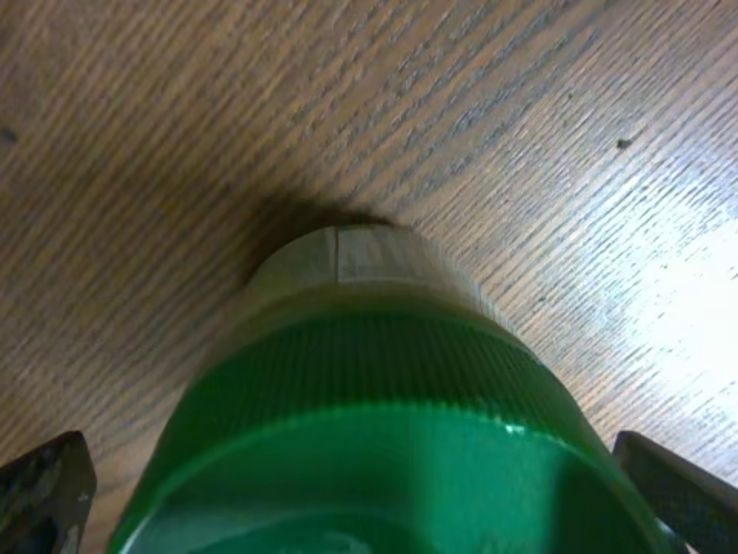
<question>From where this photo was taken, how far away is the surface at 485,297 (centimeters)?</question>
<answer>13.1 cm.</answer>
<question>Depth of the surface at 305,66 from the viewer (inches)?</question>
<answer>4.5 in.</answer>
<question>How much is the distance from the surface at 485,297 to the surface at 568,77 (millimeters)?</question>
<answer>56 mm.</answer>
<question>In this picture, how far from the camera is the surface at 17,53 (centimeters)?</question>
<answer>10.9 cm.</answer>
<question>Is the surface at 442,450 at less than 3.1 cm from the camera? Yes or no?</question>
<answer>No.</answer>
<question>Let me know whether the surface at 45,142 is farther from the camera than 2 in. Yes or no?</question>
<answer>Yes.</answer>
